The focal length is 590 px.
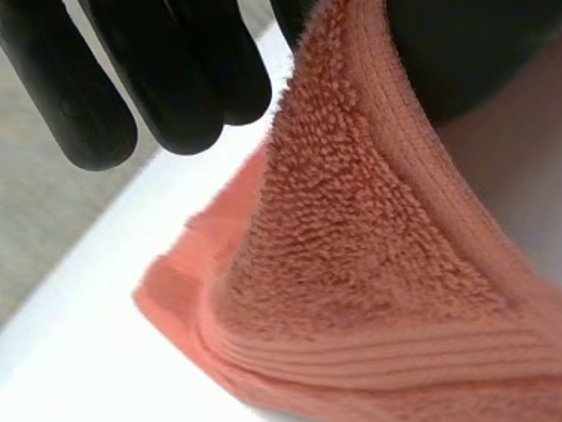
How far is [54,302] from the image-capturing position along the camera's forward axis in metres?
0.63

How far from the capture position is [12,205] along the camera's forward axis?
0.67 metres

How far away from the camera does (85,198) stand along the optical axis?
0.70 metres

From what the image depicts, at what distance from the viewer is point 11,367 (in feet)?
1.95

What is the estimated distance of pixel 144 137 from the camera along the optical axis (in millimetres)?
711

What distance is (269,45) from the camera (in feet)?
2.22

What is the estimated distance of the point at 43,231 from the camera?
695 mm

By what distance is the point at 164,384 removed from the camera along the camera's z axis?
372 mm
